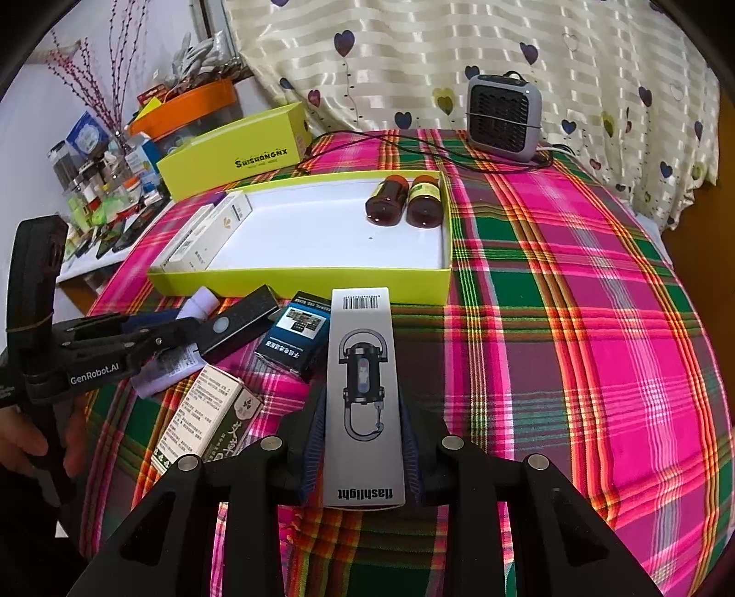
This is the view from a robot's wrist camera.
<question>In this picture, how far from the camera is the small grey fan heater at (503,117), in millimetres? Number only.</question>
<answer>302</answer>
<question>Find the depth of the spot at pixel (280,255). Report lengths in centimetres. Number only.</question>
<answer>24.7</answer>
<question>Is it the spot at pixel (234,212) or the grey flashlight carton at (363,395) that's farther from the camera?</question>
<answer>spot at pixel (234,212)</answer>
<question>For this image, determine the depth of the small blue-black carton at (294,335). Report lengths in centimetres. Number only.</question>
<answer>16.9</answer>
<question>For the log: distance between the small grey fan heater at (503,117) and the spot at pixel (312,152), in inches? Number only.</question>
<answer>13.0</answer>
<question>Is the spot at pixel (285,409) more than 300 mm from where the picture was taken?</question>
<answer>Nope.</answer>
